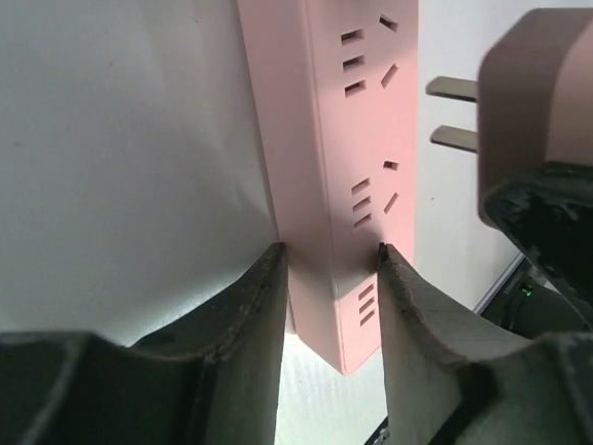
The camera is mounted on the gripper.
Let me know the depth of the pink power strip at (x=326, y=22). I need it in metres.
Answer:
0.098 meters
Is the gripper lined up with the pink power strip to within 0.03 meters?
Answer:
no
